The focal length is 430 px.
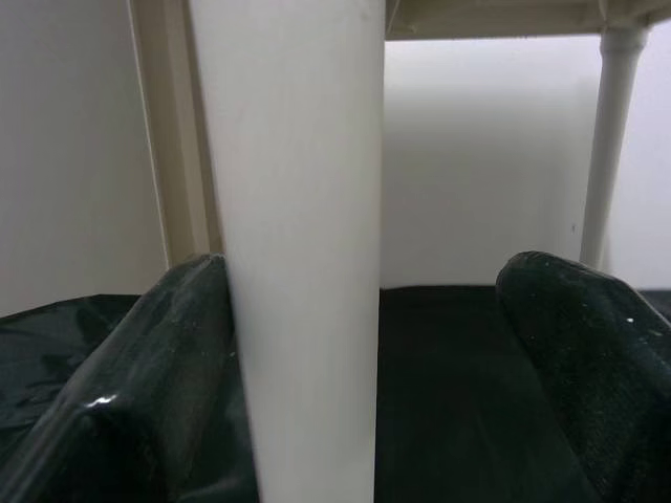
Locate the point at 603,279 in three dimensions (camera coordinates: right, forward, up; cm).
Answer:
(4.6, 7.3, -0.5)

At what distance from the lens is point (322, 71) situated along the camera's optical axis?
2.92 inches

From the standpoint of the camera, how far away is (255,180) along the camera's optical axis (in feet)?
0.27

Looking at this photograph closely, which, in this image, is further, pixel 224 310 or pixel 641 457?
pixel 224 310

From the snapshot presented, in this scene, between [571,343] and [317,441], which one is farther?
[317,441]

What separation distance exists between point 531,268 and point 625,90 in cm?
50.5

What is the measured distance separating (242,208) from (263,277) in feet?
0.05

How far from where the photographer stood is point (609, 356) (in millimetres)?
63

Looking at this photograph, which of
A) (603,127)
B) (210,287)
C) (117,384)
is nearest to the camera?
(117,384)

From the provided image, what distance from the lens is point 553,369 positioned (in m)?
0.08

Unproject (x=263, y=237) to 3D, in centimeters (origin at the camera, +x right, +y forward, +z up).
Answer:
(-1.6, 8.7, 0.3)

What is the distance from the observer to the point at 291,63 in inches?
2.89

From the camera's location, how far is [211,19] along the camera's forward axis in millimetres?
69

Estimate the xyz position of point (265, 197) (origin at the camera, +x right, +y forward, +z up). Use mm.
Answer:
(-15, 84, 11)

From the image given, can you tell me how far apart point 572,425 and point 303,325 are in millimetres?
51

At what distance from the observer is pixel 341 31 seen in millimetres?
73

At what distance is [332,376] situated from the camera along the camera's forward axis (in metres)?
0.09

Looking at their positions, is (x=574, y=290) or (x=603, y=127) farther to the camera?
(x=603, y=127)

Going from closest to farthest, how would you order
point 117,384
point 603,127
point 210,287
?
point 117,384 < point 210,287 < point 603,127

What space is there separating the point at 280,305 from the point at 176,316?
0.86 inches

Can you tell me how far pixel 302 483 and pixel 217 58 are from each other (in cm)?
9.7

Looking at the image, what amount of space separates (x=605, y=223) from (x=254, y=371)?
0.58 meters

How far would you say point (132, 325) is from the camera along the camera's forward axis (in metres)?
0.07
